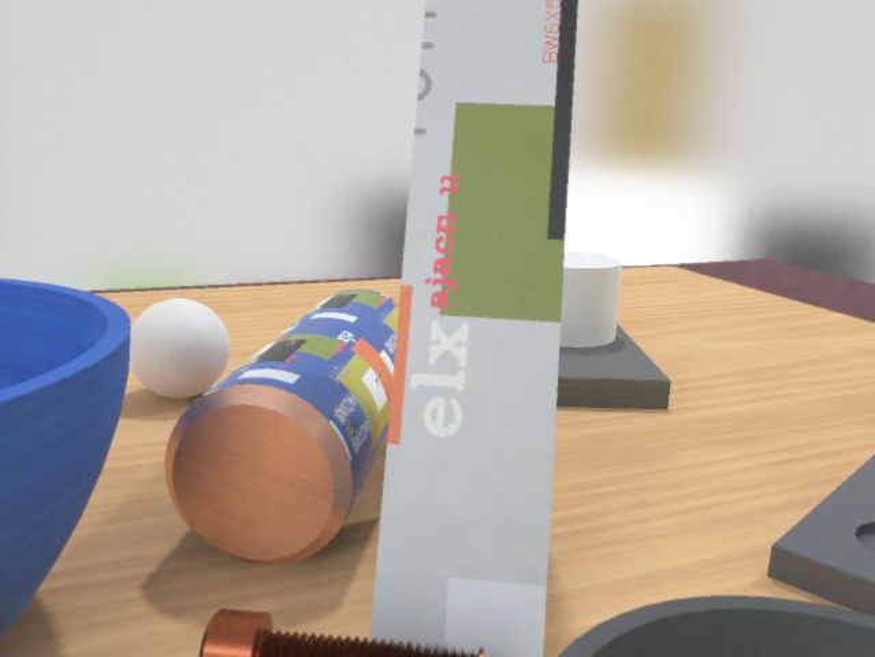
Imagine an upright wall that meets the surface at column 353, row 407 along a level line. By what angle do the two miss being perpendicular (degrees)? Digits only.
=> 55
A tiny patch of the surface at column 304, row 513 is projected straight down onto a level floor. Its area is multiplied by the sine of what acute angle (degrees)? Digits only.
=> 0
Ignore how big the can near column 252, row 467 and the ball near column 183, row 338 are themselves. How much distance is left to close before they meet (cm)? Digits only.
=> 3.3
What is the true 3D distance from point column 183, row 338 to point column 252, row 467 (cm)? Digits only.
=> 13.4
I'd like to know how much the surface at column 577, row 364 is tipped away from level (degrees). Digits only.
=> 0
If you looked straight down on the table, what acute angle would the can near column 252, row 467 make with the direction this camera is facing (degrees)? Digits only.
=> 7
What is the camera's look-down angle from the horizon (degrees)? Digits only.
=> 15
